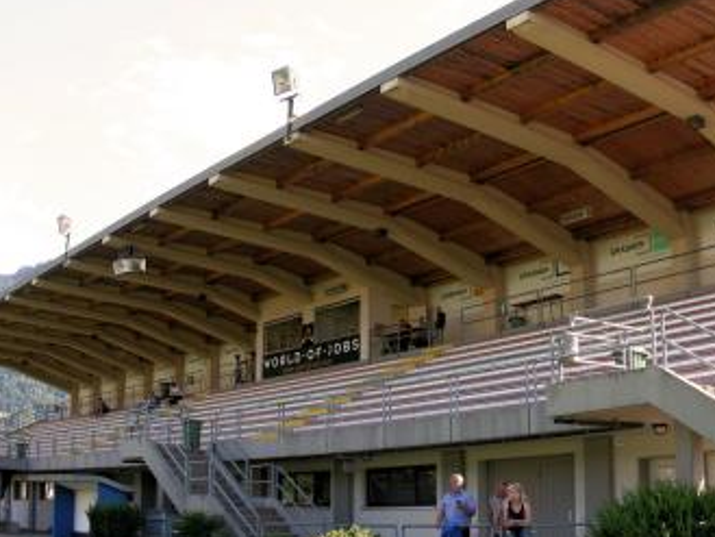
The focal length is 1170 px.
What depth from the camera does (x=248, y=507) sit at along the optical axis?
2434 centimetres

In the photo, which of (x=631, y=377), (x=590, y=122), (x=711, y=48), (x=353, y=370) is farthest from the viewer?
(x=353, y=370)

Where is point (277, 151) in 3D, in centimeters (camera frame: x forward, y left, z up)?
(2649, 180, 263)

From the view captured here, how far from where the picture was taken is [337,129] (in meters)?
25.1

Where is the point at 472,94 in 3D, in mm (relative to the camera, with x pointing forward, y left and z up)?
(22863, -2245, 3385)

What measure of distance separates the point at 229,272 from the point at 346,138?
12.1 m

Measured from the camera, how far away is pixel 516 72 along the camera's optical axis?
21697 millimetres

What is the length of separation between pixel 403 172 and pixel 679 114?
22.1 feet

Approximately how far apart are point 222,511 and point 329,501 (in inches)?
151

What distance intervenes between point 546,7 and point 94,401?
47.6m

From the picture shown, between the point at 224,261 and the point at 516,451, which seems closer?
the point at 516,451

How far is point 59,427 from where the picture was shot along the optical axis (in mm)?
54191

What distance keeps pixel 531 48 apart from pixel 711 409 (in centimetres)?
866

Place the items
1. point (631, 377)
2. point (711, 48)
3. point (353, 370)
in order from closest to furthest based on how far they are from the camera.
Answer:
point (631, 377), point (711, 48), point (353, 370)

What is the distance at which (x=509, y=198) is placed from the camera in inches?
1104

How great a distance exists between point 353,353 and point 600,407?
65.1 feet

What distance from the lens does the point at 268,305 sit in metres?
41.5

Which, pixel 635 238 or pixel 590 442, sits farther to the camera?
pixel 635 238

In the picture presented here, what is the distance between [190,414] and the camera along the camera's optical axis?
3641cm

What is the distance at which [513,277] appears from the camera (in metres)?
31.6

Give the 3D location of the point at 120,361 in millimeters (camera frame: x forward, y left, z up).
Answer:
(56217, 11242, -4447)

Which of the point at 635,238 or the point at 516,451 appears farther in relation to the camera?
the point at 635,238

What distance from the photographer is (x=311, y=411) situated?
2877 cm
